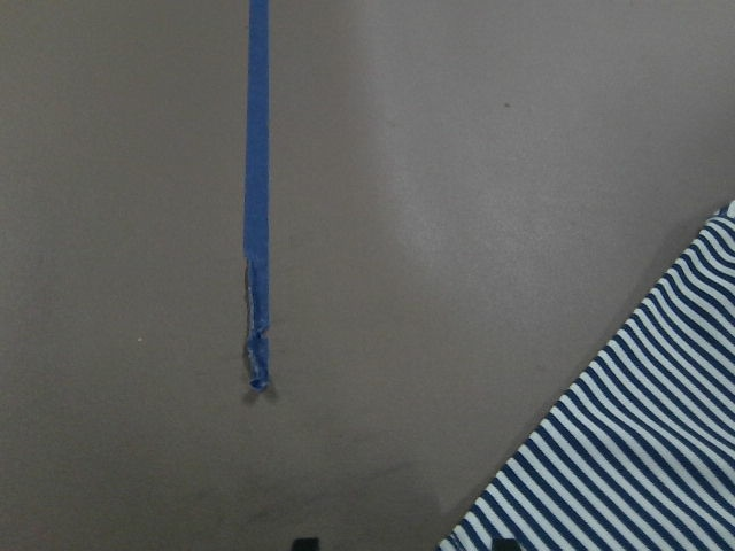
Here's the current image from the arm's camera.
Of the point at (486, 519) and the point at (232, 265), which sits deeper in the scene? The point at (232, 265).
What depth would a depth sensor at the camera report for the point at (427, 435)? 186 mm.
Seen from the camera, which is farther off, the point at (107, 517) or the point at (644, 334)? The point at (644, 334).
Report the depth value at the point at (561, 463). 183 mm.
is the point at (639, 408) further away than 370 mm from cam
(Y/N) N.
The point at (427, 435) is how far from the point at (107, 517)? 106 mm.
